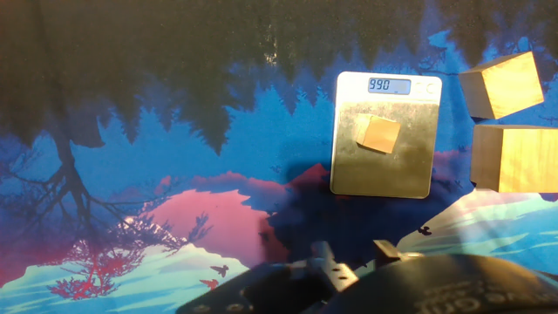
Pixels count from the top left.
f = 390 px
Between the cube at 377,134 and the scale at 384,179, the distance is 6.4 centimetres.
A grasp on the scale at 384,179 requires a jaw opening of about 10.5 centimetres.
The cube at 377,134 has a width of 3.2 centimetres.
